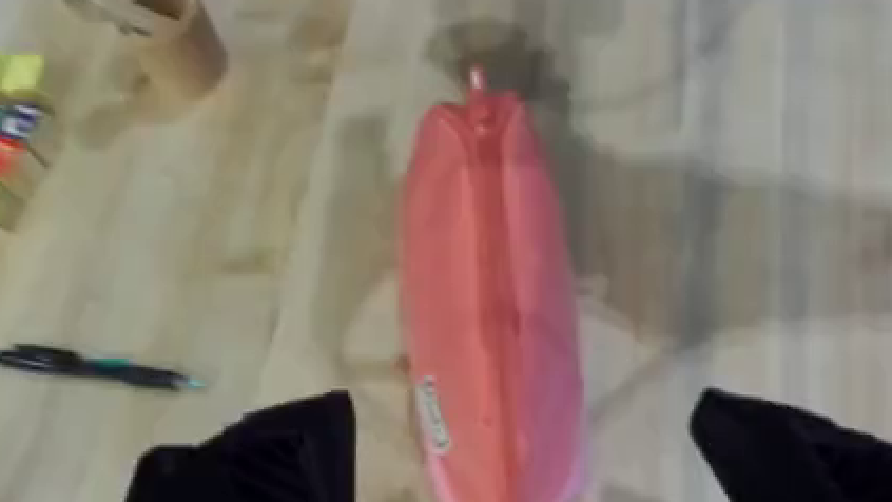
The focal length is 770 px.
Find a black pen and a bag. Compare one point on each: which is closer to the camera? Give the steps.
Black pen: at (98, 365), depth ≈ 47.5 cm
Bag: at (494, 319), depth ≈ 34.8 cm
Comparison: 34.8 < 47.5
Answer: bag
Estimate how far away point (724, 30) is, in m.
0.48
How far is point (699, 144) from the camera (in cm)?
45.8
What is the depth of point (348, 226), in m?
0.49
